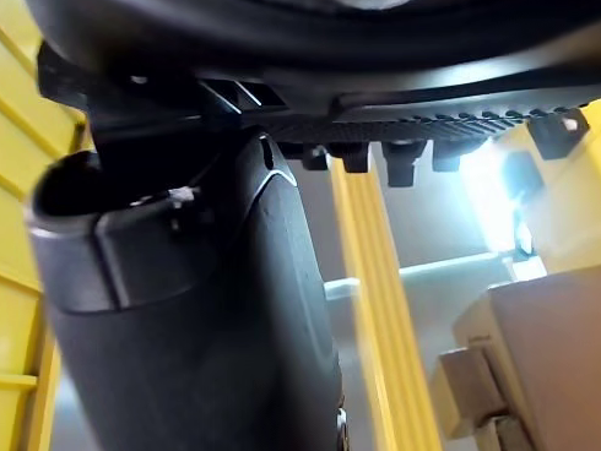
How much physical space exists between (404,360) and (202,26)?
0.420 meters

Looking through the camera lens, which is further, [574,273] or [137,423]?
[574,273]

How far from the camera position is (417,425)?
15.25 inches

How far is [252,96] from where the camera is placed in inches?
2.42

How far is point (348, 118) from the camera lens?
0.066m

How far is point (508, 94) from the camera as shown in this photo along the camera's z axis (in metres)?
0.053

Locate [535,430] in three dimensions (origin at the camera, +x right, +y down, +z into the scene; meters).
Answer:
(0.363, 0.318, 0.553)

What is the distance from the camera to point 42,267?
2.00 inches

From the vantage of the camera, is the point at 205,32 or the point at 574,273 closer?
the point at 205,32

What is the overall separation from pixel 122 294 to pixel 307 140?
1.99 inches

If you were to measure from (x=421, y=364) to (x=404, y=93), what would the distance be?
419mm

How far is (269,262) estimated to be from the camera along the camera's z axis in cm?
6.2

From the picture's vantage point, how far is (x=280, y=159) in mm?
76

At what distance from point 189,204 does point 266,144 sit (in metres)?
0.024

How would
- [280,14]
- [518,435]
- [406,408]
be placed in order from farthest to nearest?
[518,435] → [406,408] → [280,14]

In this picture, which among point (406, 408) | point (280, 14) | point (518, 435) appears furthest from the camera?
point (518, 435)

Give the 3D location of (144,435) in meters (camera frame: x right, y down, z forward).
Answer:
(-0.023, 0.031, 0.059)

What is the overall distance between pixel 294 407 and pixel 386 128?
56 millimetres

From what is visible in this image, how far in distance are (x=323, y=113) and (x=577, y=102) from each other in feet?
0.140

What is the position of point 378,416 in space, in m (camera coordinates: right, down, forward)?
(0.082, 0.200, 0.393)

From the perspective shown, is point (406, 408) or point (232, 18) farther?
point (406, 408)

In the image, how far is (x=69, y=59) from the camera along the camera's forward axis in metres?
0.060

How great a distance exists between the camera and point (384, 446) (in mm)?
383
